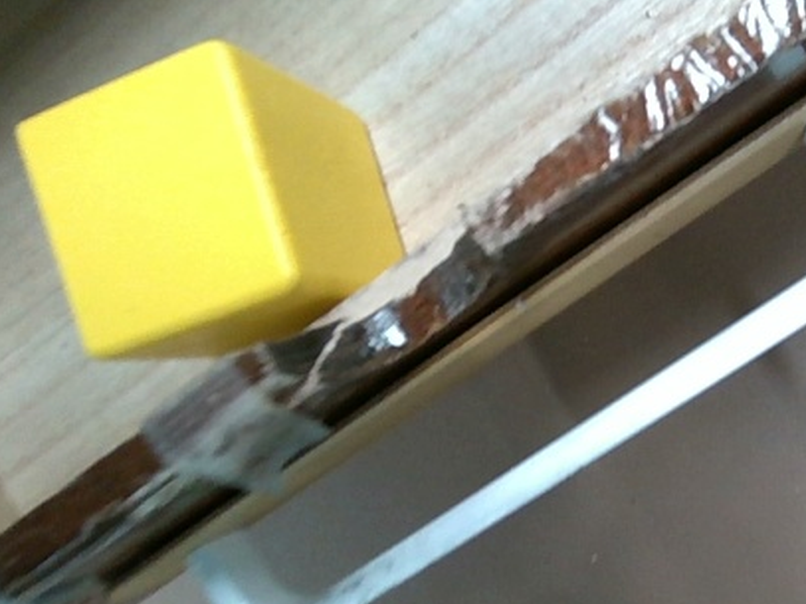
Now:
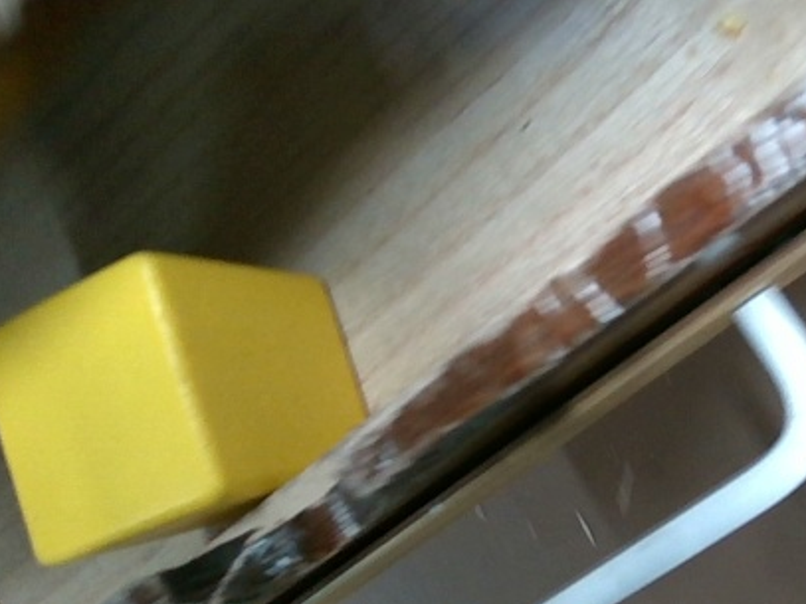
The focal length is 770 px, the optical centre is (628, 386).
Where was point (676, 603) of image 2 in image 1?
[607, 379]
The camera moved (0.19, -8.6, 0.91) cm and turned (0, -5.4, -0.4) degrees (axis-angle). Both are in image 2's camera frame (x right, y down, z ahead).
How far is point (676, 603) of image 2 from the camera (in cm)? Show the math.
In image 1: (607, 379)
Lens distortion: small
Without the rotation = (607, 379) rotated by (0, 5.4, 0.4) degrees = (680, 379)
Disparity in y = 379 - 603 = -224 px
Pixels from centre = 379 - 386 = -7 px
Depth = (focal length × move down - pixels from centre × move ahead) / disparity = (770 × (-8.6) - (-7) × 0.91) / (-224) = (-6622 - (-6.37)) / (-224) = -6615.63 / (-224) = 29.5 cm
